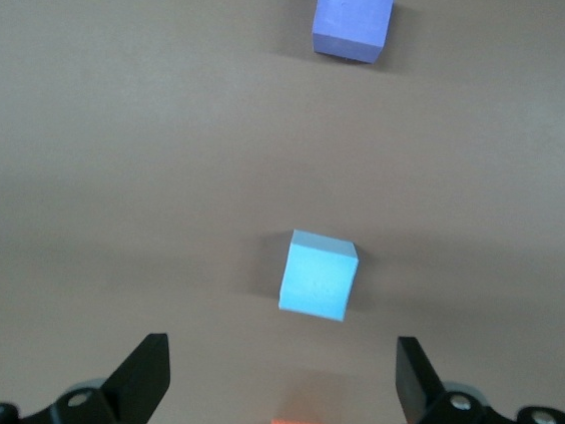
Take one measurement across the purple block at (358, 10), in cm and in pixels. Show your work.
True size ≈ 6.0 cm
Edges: (317, 3), (390, 17)
Apparent size = √((390 - 317)² + (17 - 3)²) = 74 px
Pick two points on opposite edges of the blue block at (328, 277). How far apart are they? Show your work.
True size ≈ 6.1 cm
Edges: (285, 268), (352, 283)
Apparent size = √((352 - 285)² + (283 - 268)²) = 69 px
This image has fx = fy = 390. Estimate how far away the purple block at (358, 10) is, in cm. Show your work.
Distance from the camera = focal length · true size / apparent size = 390 · 6.0 / 74 = 31.6 cm
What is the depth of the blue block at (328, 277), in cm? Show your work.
Distance from the camera = focal length · true size / apparent size = 390 · 6.1 / 69 = 34.5 cm
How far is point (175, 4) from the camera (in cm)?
36.9
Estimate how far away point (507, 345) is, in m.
0.414
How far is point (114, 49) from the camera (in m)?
0.375
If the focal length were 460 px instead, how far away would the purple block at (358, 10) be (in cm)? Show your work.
Distance from the camera = focal length · true size / apparent size = 460 · 6.0 / 74 = 37.3 cm
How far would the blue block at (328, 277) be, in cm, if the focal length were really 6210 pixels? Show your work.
Distance from the camera = focal length · true size / apparent size = 6210 · 6.1 / 69 = 549.0 cm
